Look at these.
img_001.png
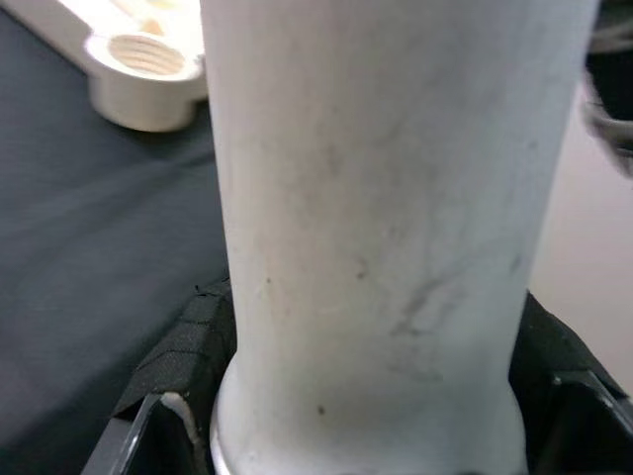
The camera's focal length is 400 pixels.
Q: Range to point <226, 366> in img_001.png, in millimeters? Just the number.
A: 73
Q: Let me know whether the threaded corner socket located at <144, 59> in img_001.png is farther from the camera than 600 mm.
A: no
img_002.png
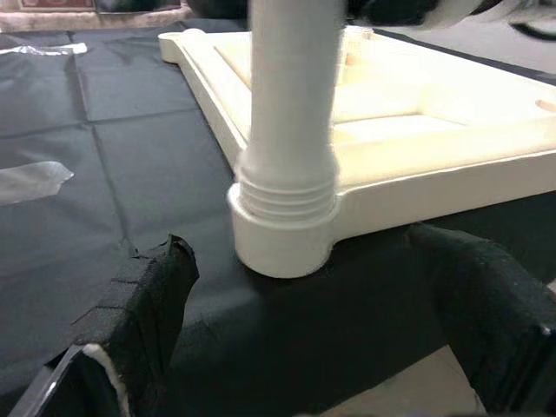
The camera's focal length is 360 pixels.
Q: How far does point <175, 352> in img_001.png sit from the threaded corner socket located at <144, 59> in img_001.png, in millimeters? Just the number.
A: 230
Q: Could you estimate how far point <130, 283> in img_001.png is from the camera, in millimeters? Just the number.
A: 173
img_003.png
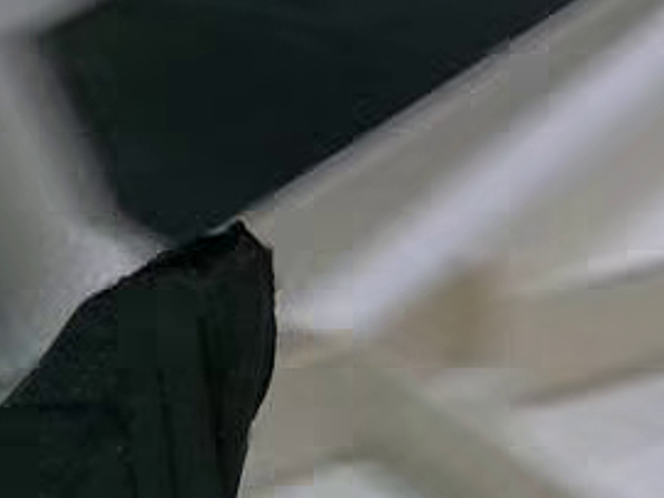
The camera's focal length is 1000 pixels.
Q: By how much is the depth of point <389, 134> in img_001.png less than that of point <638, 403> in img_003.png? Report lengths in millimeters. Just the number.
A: 184
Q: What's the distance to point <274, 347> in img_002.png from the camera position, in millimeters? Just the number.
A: 186
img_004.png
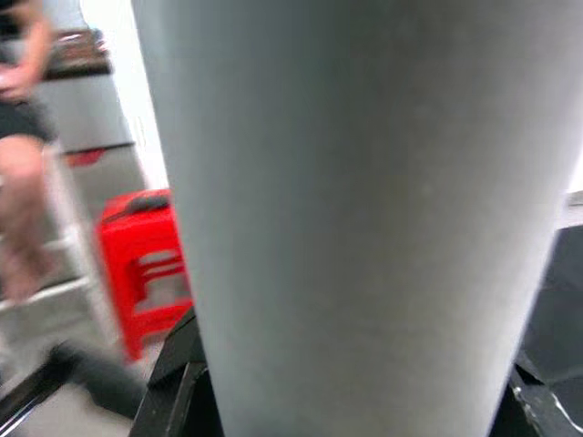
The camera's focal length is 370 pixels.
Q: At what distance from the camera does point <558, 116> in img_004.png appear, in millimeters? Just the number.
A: 39
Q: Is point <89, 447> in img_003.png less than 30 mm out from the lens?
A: no
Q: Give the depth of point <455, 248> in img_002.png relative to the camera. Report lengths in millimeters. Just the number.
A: 83
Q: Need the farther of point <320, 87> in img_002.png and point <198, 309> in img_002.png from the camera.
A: point <198, 309> in img_002.png
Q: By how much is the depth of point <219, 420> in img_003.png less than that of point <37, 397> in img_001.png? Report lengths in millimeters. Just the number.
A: 46
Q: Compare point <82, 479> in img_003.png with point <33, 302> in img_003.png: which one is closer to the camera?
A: point <82, 479> in img_003.png
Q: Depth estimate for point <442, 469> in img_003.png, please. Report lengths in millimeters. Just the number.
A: 218
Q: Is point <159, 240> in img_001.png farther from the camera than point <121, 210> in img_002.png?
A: no
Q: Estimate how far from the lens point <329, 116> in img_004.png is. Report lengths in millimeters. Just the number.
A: 37
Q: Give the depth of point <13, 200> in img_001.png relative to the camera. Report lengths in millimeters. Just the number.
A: 182
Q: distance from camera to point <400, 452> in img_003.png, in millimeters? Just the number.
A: 224
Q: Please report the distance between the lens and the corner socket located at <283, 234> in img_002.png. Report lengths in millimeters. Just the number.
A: 166
